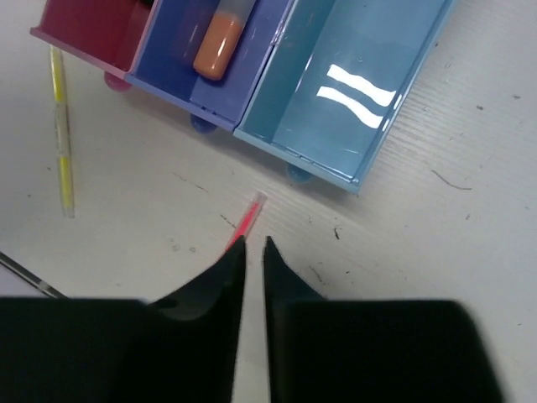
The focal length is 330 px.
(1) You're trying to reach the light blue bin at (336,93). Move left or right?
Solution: right
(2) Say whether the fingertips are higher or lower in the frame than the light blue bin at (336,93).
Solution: lower
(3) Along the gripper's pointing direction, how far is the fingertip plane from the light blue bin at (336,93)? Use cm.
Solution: 13.0 cm
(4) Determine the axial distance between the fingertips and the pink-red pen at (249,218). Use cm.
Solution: 7.5 cm
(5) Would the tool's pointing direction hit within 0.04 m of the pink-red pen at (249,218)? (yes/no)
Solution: no
